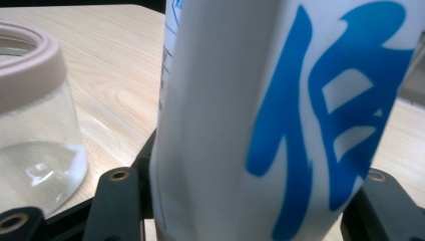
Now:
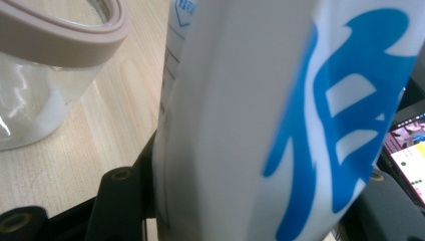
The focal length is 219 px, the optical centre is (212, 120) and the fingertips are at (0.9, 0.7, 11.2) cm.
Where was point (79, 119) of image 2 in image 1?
[102, 156]
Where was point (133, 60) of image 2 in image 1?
[124, 87]
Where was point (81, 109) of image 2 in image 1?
[94, 143]
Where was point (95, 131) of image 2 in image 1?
[123, 158]
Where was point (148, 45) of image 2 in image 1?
[130, 69]
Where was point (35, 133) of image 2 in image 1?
[72, 184]
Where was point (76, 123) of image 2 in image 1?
[101, 159]
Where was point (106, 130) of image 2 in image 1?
[133, 153]
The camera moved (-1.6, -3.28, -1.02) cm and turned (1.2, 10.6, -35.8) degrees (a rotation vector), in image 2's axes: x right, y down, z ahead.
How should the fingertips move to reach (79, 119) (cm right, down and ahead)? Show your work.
In image 1: (102, 156)
Lens distortion: small
Corrected for the turn = (102, 156) rotated by (-1.2, -10.6, 35.8) degrees = (46, 72)
Disparity in y = 72 - 119 = -47 px
Pixels from centre = 72 - 120 = -48 px
Depth = (focal length × move down - pixels from centre × move ahead) / disparity = (219 × (-3.28) - (-48) × (-1.02)) / (-47) = (-718.32 - 48.96) / (-47) = -767.28 / (-47) = 16.3 cm
Right of the camera = (x - centre x) × depth / focal length = (79 - 212) × 16.3 / 219 = -9.9 cm
Down from the camera = (y - centre y) × depth / focal length = (119 - 120) × 16.3 / 219 = -0.1 cm
From the fingertips = (right, down, depth) - fingertips = (-9.9, -0.1, 16.3) - (0.9, 0.7, 11.2) = (-10.8, -0.8, 5.1) cm
If I closed now, would that point be between the fingertips? no
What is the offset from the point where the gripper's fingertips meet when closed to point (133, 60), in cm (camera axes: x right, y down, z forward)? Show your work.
In image 1: (124, 87)
Lens distortion: small
Corrected for the turn = (124, 87) rotated by (-1.2, -10.6, 35.8) degrees = (115, 27)
Disparity in y = 27 - 60 = -33 px
Pixels from centre = 27 - 120 = -93 px
Depth = (focal length × move down - pixels from centre × move ahead) / disparity = (219 × (-3.28) - (-93) × (-1.02)) / (-33) = (-718.32 - 94.86) / (-33) = -813.18 / (-33) = 24.6 cm
Right of the camera = (x - centre x) × depth / focal length = (133 - 212) × 24.6 / 219 = -8.9 cm
Down from the camera = (y - centre y) × depth / focal length = (60 - 120) × 24.6 / 219 = -6.7 cm
From the fingertips = (right, down, depth) - fingertips = (-8.9, -6.7, 24.6) - (0.9, 0.7, 11.2) = (-9.8, -7.4, 13.4) cm
If I closed now, would that point be between the fingertips? no
